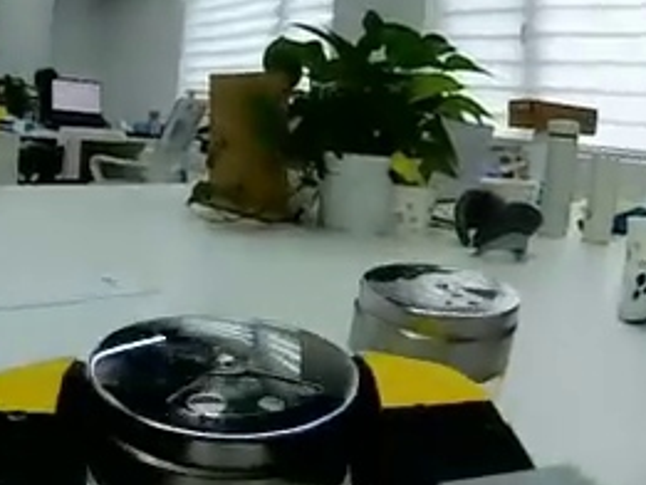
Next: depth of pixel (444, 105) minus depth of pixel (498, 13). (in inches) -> around -56.0 in
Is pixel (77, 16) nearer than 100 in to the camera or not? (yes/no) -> no
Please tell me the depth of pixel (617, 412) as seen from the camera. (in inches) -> around 12.2 in
